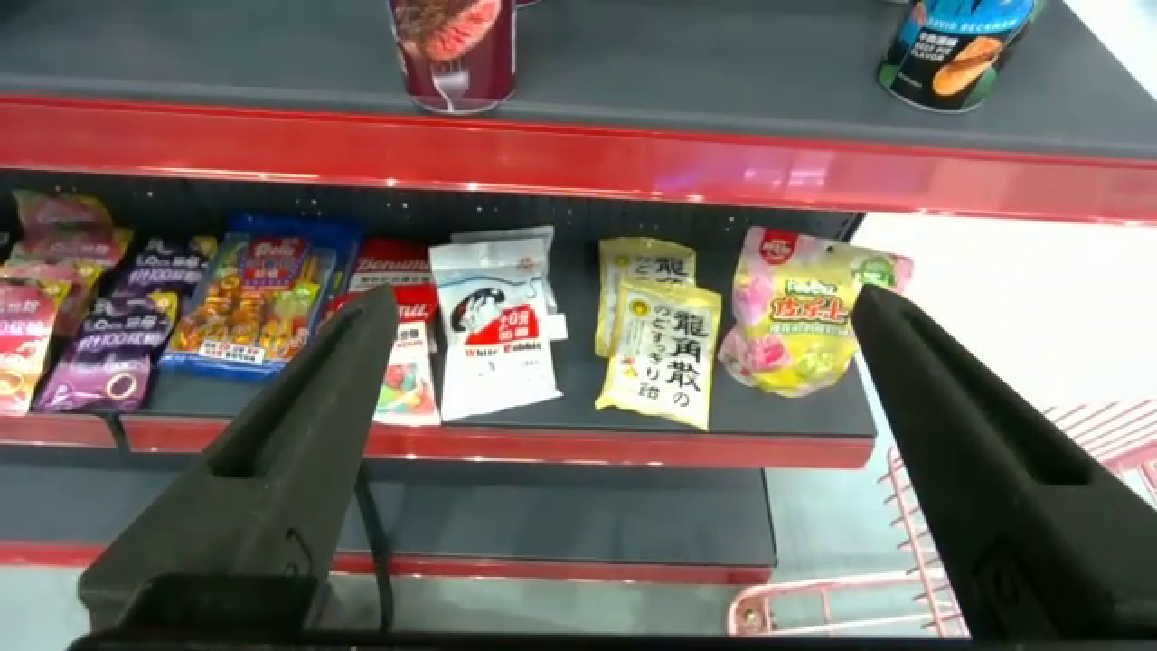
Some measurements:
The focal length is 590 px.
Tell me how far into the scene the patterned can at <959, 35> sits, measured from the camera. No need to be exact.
0.32 m
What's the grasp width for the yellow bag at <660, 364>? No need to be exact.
0.12 m
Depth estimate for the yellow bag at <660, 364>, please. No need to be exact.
0.71 m
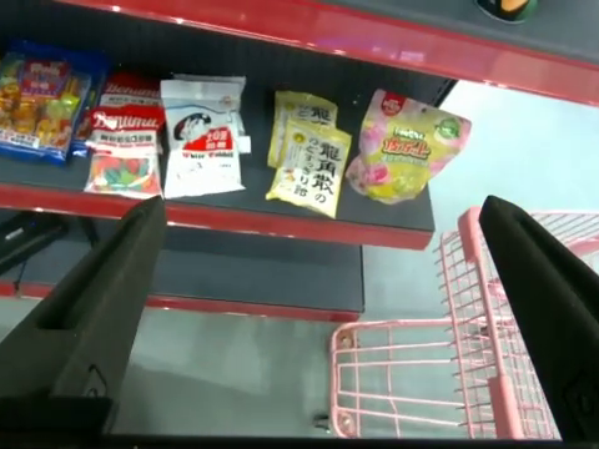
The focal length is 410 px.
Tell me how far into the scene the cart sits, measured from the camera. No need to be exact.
1.16 m
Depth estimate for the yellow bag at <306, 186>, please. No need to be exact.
0.75 m
